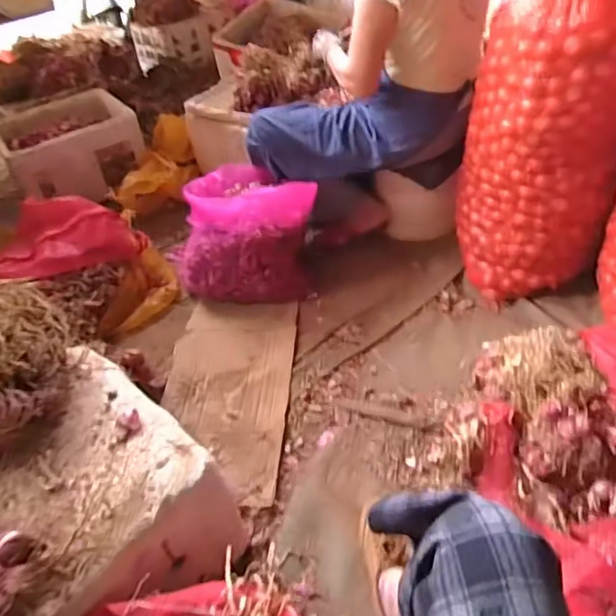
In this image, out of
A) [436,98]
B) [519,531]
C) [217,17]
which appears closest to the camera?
[519,531]

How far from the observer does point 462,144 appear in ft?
4.41

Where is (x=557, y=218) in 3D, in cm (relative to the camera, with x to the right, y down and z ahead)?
(57.8, -21.1, 121.2)

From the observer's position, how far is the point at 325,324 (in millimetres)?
1360

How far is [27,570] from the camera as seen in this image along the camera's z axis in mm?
651

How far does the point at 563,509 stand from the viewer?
964mm

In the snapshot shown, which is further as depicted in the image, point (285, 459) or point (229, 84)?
point (229, 84)

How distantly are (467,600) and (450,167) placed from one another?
114.3 centimetres

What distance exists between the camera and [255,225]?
1.36 m

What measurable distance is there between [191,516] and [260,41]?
6.118 feet

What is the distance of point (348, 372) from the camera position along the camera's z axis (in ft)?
4.05

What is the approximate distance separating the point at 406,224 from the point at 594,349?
0.64 metres

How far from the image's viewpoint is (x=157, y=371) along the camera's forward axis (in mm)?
1225

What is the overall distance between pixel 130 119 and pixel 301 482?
1.37m

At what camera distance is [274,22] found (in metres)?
2.08

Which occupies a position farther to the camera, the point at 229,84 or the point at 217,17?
the point at 217,17

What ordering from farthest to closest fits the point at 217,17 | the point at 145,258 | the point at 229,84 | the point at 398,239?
the point at 217,17, the point at 229,84, the point at 398,239, the point at 145,258

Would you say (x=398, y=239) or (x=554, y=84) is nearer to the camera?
(x=554, y=84)

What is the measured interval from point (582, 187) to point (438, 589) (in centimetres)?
96.5

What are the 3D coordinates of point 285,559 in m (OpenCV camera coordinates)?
(-0.040, 0.421, 0.967)

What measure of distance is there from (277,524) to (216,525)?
193 mm

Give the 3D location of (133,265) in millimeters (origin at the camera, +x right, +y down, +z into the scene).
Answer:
(-476, -122, 1418)

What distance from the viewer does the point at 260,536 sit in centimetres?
99.0
